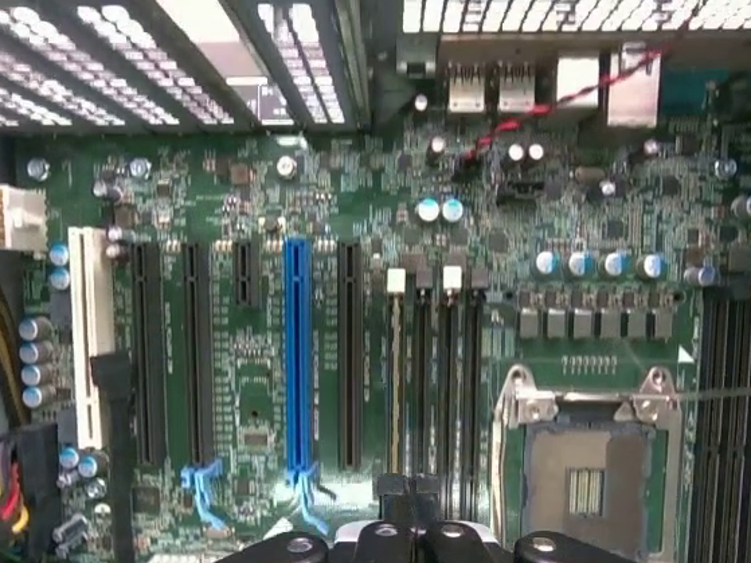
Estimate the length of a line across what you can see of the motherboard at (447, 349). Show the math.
True size ≈ 27.0 cm
Opposite edges: (33, 377), (703, 333)
Size in pixels = sqrt((703 - 33)^2 + (377 - 333)^2) = 671 px
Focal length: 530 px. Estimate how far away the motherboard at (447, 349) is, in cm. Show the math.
Distance = focal length * true size / size in pixels = 530 * 27.0 / 671 = 21.3 cm
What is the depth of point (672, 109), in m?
0.201
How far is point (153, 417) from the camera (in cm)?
21.2
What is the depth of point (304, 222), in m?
0.210
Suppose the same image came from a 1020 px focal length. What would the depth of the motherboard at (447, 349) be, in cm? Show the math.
Distance = focal length * true size / size in pixels = 1020 * 27.0 / 671 = 41.0 cm
